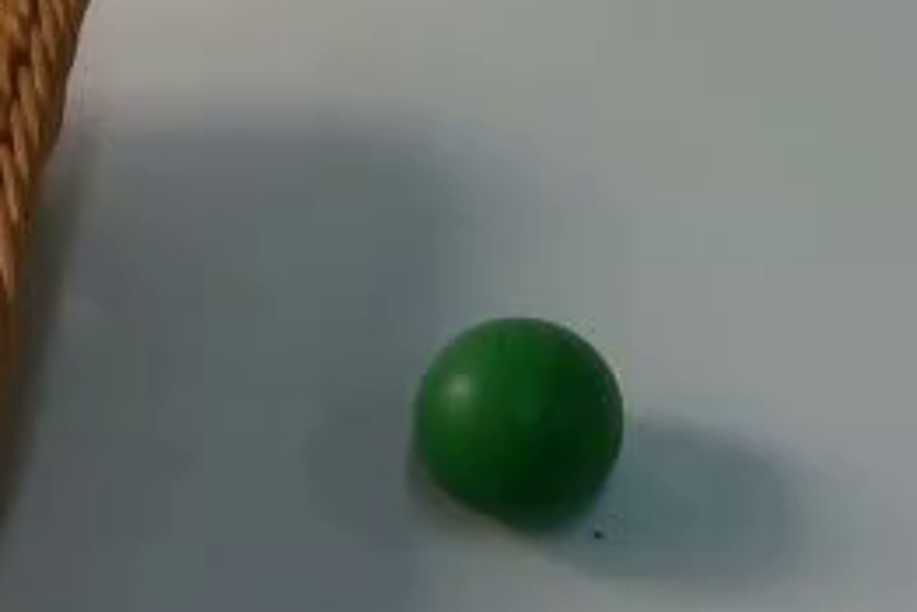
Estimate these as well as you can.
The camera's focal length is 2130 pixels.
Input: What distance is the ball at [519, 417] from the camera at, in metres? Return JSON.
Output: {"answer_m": 0.431}
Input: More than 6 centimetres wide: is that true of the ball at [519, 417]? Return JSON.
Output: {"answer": false}
